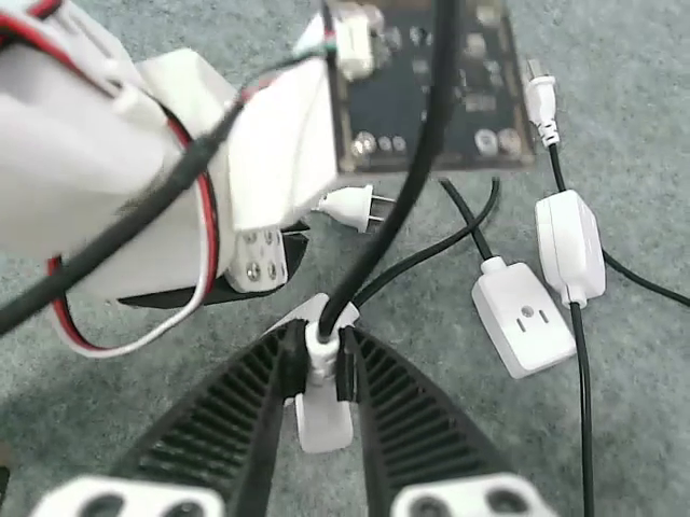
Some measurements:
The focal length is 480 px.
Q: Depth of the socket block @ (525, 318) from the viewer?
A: 22.7 cm
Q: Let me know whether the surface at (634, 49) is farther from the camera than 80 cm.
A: no
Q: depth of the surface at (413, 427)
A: 9.3 cm
